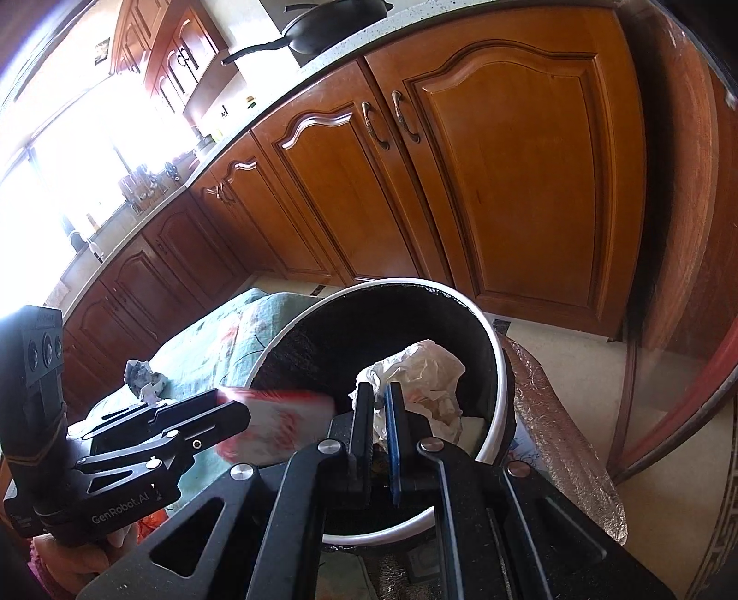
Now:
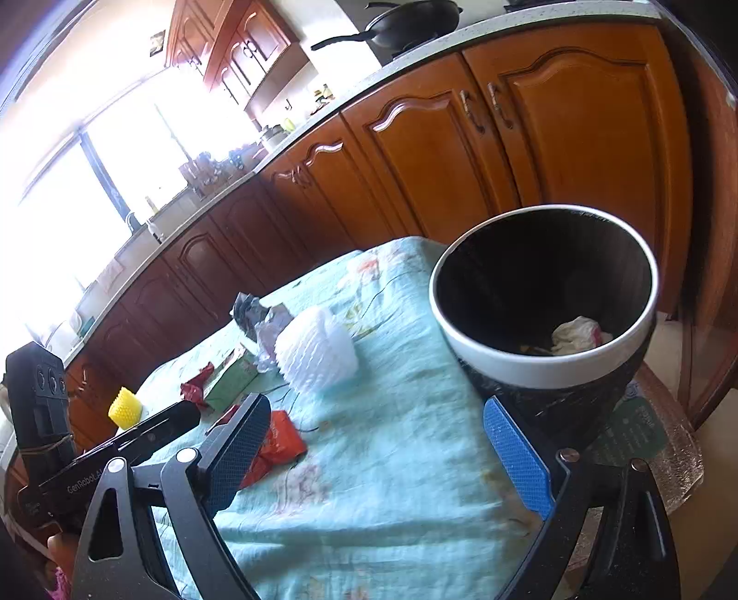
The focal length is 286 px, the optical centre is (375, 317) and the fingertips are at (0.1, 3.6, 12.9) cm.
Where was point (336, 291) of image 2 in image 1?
[203, 360]
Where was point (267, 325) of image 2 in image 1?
[150, 388]
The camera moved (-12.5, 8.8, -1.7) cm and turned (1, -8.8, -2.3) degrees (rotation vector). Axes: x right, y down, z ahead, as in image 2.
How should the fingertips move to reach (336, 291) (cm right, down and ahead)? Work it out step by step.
Match in image 1: (203, 360)
Lens distortion: too large to triangulate
Estimated depth ≈ 37.3 cm
Right of the camera = (x - centre x) × depth / focal length = (336 - 375) × 37.3 / 286 = -5.1 cm
Down from the camera = (y - centre y) × depth / focal length = (291 - 317) × 37.3 / 286 = -3.4 cm
Offset = (right, down, depth) - fingertips = (-5.1, -3.4, 37.3) - (0.1, 3.6, 12.9) = (-5.2, -7.0, 24.4) cm
If I closed now, would that point be between the fingertips? no
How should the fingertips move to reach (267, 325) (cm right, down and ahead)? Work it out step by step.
Match in image 1: (150, 388)
Lens distortion: too large to triangulate
Estimated depth ≈ 28.2 cm
Right of the camera ≈ -11.2 cm
Down from the camera ≈ 0.9 cm
Offset = (right, down, depth) - fingertips = (-11.2, 0.9, 28.2) - (0.1, 3.6, 12.9) = (-11.3, -2.7, 15.3) cm
If I closed now, would that point be between the fingertips? no
